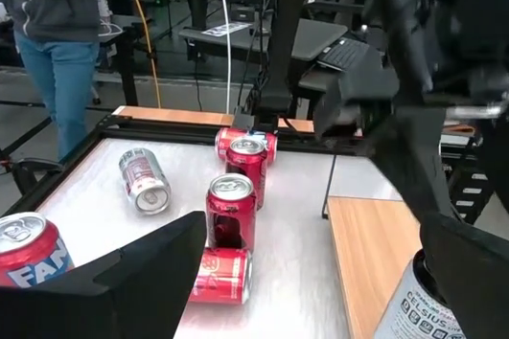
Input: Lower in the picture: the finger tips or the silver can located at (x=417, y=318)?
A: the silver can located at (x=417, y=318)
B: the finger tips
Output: A
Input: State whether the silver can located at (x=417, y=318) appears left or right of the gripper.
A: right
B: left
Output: A
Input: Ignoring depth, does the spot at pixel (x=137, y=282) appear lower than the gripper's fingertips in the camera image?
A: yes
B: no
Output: A
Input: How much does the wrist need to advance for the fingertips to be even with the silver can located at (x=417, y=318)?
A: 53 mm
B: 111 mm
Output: A
